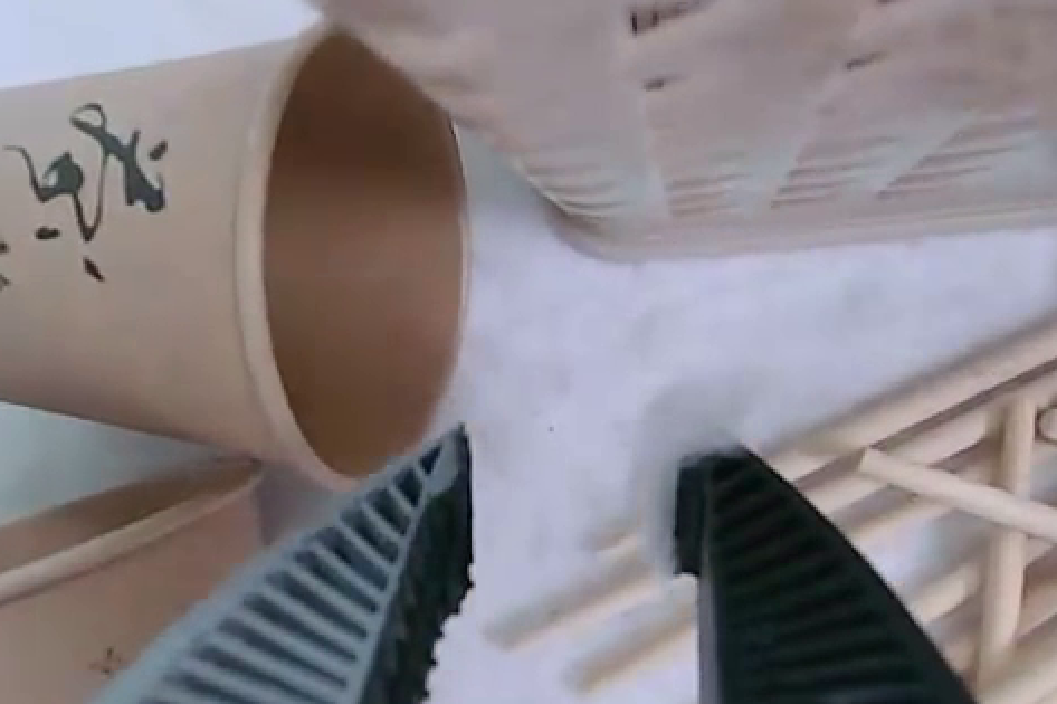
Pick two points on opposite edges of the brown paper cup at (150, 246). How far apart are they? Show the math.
True size ≈ 5.6 cm
Endpoints: (107, 422), (197, 60)
Size in the image = √((197 - 107)² + (422 - 60)²) = 373 px
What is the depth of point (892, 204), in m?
0.184
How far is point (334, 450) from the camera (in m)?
0.159
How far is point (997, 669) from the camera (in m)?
0.166
